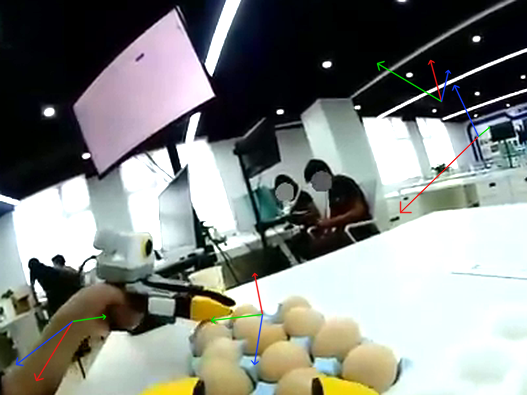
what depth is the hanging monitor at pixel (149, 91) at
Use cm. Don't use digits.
seventy-eight centimetres

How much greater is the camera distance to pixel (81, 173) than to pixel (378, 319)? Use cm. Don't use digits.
three hundred eighty-seven centimetres

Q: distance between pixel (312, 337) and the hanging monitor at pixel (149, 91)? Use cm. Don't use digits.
eighty-three centimetres

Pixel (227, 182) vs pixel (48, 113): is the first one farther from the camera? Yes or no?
yes

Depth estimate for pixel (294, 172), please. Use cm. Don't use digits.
five hundred sixteen centimetres

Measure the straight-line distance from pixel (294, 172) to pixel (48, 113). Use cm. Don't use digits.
four hundred fifteen centimetres

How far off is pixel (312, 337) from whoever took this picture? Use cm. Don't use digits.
twenty-two centimetres

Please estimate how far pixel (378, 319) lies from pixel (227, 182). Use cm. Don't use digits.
four hundred sixty-five centimetres

